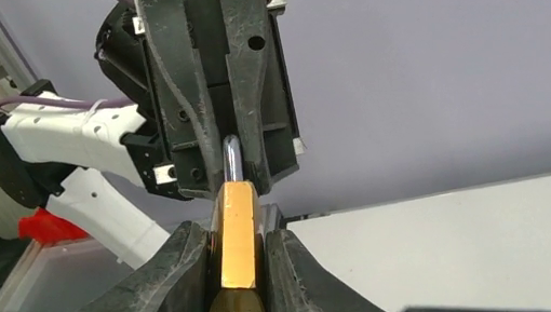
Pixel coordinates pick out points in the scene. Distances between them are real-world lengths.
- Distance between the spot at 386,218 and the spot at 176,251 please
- It's about 27 in.
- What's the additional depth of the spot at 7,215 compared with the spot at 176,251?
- Just about 93 in.
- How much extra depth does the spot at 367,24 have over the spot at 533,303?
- 4 in farther.
